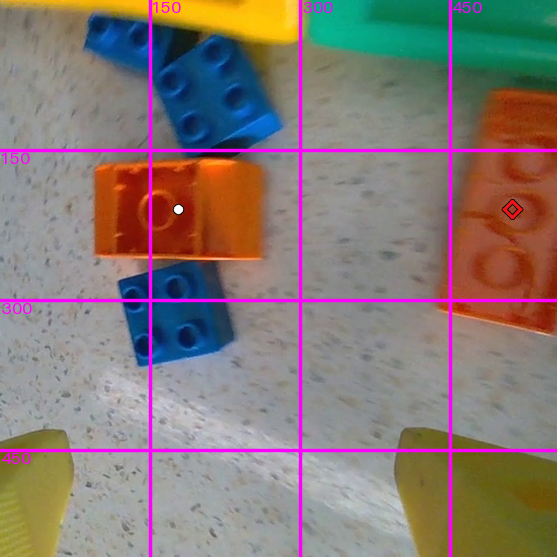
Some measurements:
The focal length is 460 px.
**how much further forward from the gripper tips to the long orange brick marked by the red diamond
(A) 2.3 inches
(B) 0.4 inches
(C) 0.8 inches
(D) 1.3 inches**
(A) 2.3 inches

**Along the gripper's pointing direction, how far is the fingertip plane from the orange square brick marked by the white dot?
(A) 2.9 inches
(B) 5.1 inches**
(A) 2.9 inches

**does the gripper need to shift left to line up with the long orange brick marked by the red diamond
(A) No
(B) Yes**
(A) No

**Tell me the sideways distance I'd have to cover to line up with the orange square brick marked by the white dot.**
Left: 0.7 inches.

